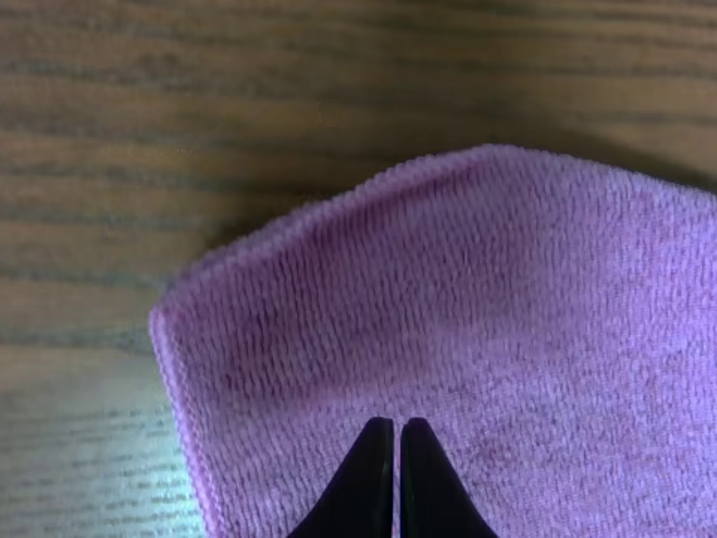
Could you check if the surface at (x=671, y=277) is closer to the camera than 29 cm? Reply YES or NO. YES.
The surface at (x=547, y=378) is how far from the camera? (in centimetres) 11.8 cm.
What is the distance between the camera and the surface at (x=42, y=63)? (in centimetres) 11.3 cm.
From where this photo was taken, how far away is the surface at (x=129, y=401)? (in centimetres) 11.8 cm.
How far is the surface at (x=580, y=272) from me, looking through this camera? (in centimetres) 11.6 cm.
